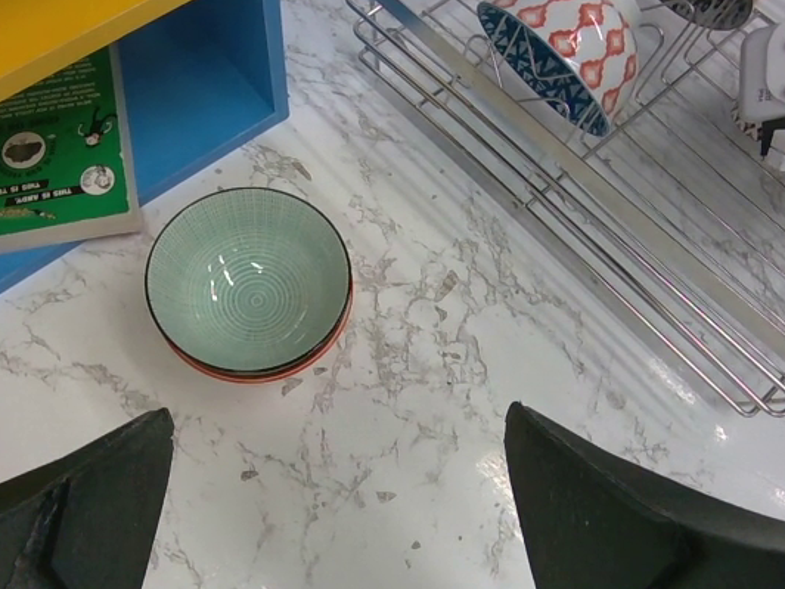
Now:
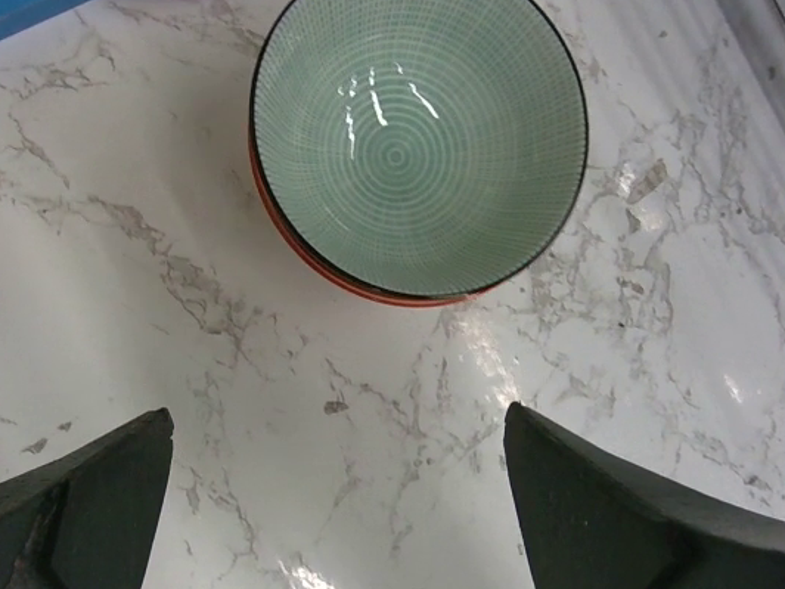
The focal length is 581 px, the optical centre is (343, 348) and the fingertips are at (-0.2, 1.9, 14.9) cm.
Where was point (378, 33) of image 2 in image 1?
[227, 234]
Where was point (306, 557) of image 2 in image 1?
out of view
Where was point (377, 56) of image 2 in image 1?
[231, 246]
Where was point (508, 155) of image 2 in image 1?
[320, 284]
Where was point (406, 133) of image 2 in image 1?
[261, 286]
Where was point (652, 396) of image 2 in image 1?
[486, 429]
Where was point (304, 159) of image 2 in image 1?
[193, 311]
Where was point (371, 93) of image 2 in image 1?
[223, 268]
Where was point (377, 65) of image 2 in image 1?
[232, 251]
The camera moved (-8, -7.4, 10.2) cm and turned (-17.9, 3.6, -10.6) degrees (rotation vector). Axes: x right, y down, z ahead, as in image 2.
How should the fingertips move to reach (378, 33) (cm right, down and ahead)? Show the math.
In image 1: (227, 234)
Lens distortion: small
With the camera's turn undone = (227, 234) rotated by (17.9, -3.6, 10.6) degrees = (216, -4)
Disparity in x = 216 - 378 = -162 px
Pixels from centre = 216 - 343 = -127 px
Depth = (focal length × move right - pixels from centre × move ahead) / disparity = (581 × (-8) - (-127) × 10.2) / (-162) = (-4648 - (-1295.4)) / (-162) = -3352.6 / (-162) = 20.7 cm
Right of the camera ≈ 1.3 cm
Down from the camera ≈ -11.4 cm
Offset = (right, down, depth) - fingertips = (1.3, -11.4, 20.7) - (-0.2, 1.9, 14.9) = (1.5, -13.3, 5.8) cm
Between the fingers? no
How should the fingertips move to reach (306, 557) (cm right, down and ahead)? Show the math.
In image 1: out of view, so can't triangulate
Depth ≈ 25.6 cm
Right of the camera = (x - centre x) × depth / focal length = (306 - 343) × 25.6 / 581 = -1.6 cm
Down from the camera = (y - centre y) × depth / focal length = (557 - 348) × 25.6 / 581 = 9.2 cm
Offset = (right, down, depth) - fingertips = (-1.6, 9.2, 25.6) - (-0.2, 1.9, 14.9) = (-1.4, 7.3, 10.7) cm
Between the fingers? no
